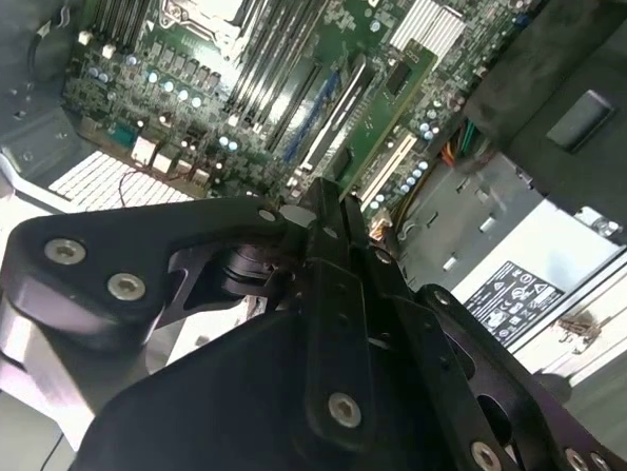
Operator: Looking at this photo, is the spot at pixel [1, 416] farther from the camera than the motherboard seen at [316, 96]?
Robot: yep
